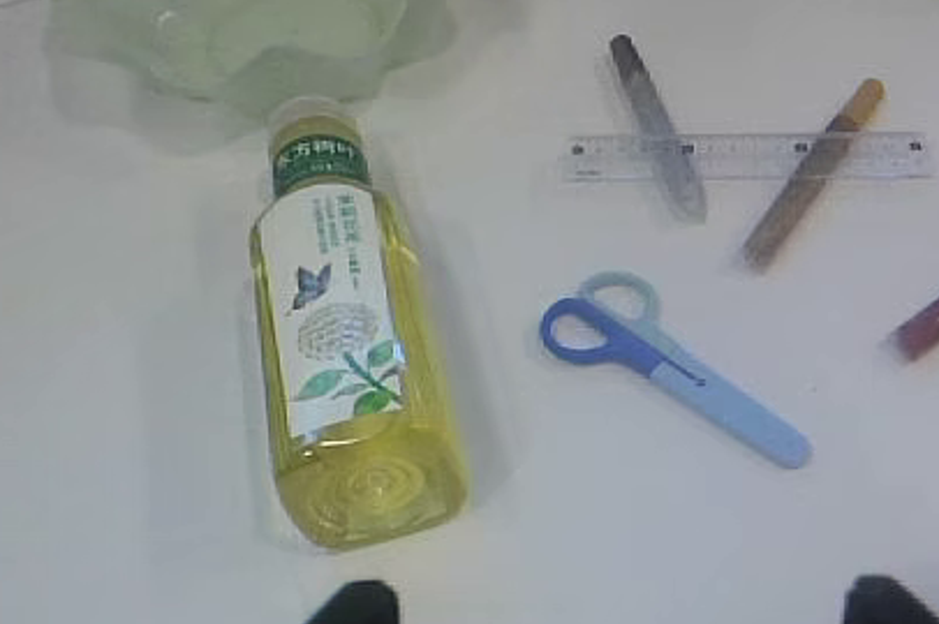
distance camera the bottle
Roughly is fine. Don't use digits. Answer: thirty-nine centimetres
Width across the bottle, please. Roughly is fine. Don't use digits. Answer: six centimetres
